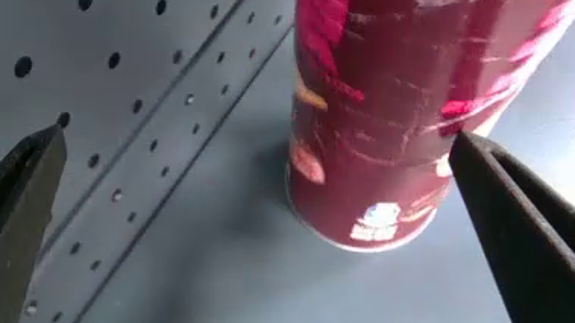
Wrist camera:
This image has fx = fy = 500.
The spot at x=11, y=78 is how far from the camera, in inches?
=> About 4.4 inches.
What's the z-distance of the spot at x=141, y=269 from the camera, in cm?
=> Maybe 18.4 centimeters.
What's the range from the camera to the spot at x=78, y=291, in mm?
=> Estimated at 174 millimeters.
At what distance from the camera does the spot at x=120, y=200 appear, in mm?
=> It's 177 millimeters away.
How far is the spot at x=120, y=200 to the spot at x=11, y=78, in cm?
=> They're about 7.5 centimeters apart.
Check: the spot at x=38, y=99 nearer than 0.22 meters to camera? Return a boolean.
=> True
